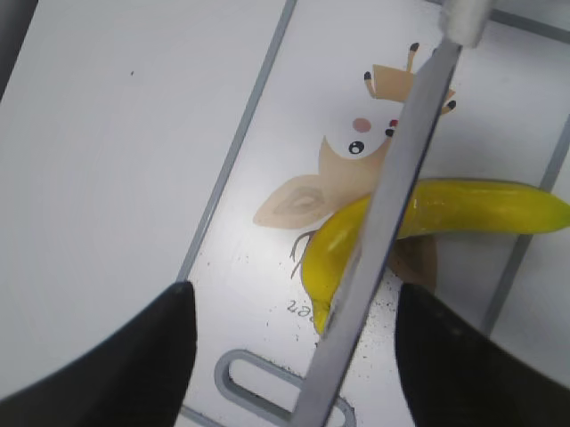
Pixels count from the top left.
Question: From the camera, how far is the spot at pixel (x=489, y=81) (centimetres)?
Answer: 30.8 centimetres

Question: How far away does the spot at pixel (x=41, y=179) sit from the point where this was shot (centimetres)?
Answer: 36.7 centimetres

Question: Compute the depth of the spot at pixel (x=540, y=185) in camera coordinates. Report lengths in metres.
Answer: 0.300 metres

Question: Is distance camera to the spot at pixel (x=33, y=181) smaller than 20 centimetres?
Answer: no

